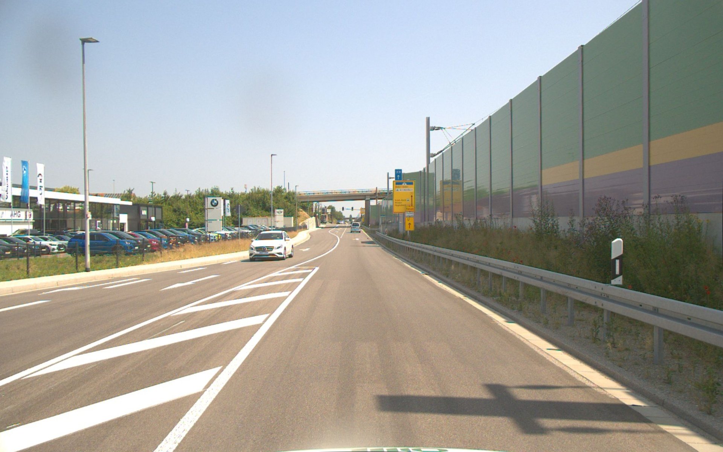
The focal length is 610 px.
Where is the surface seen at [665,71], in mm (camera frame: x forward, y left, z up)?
(12558, -6157, 2979)

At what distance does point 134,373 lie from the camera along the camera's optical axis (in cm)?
624

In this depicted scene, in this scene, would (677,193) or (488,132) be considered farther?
(488,132)

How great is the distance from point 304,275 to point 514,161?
32.9 ft

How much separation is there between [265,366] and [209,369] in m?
0.58

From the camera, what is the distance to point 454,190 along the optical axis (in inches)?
2023

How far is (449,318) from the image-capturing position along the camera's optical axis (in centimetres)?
1013

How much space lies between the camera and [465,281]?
16.2 meters

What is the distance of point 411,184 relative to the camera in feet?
168

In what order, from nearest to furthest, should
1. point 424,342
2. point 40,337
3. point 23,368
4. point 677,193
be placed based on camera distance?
point 23,368
point 424,342
point 40,337
point 677,193

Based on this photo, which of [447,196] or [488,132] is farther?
[447,196]

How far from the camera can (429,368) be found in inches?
258

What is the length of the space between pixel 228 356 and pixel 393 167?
146ft

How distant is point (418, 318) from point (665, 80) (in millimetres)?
7244

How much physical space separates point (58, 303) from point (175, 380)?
8.86 m

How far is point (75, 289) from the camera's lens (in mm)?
17320

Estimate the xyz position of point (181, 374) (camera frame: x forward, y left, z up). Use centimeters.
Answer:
(614, 188, -147)

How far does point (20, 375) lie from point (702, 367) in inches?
275

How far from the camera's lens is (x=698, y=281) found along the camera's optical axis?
28.7 feet

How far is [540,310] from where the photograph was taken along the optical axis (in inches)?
417

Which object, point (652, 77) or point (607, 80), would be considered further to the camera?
point (607, 80)

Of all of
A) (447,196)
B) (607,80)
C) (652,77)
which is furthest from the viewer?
(447,196)

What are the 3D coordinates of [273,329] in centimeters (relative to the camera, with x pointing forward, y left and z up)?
(873, 135, -147)
